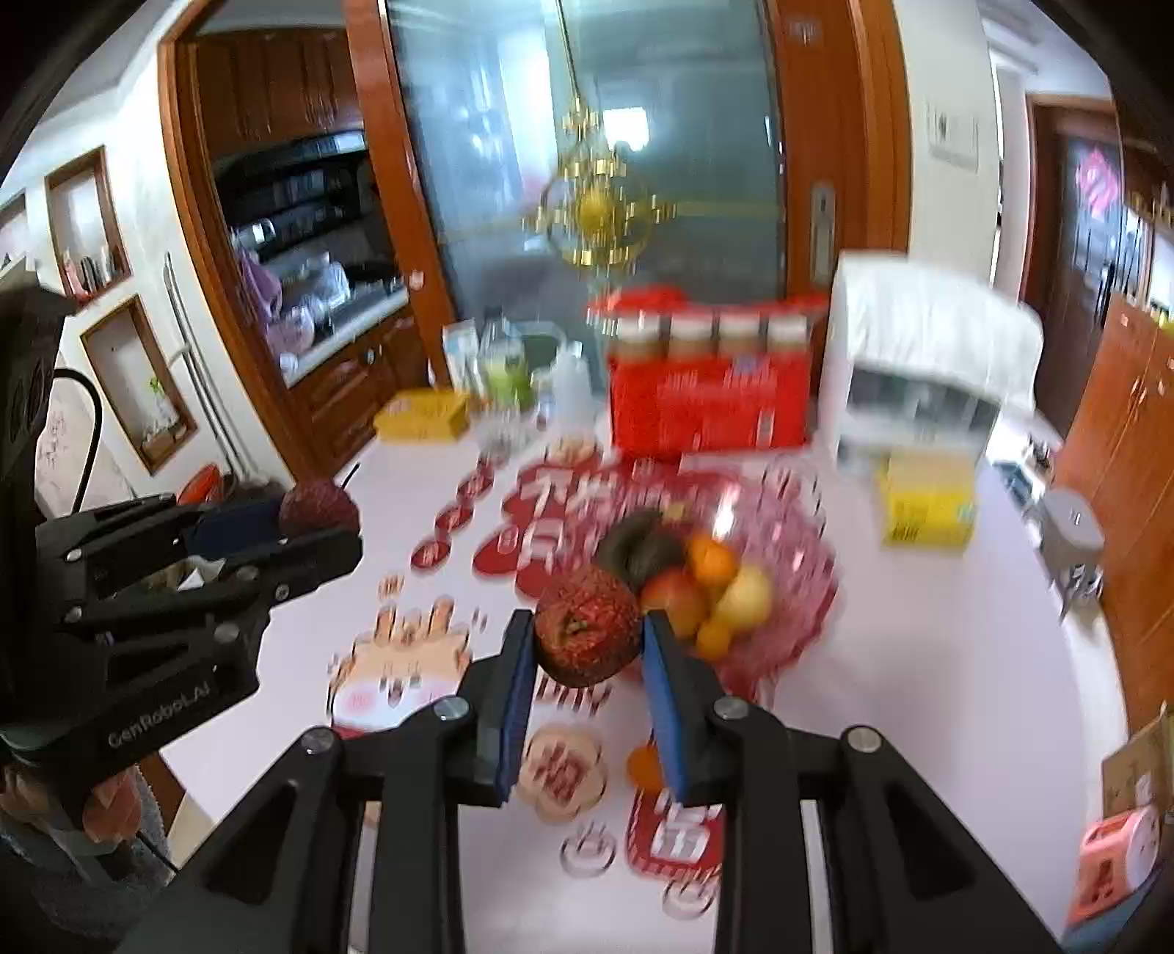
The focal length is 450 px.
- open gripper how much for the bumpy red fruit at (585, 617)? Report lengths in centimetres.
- ~3 centimetres
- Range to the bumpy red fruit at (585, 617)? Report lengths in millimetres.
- ~109 millimetres
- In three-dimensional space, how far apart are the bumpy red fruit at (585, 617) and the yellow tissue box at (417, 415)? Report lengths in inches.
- ~29 inches
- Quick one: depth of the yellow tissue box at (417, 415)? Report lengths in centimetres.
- ~74 centimetres
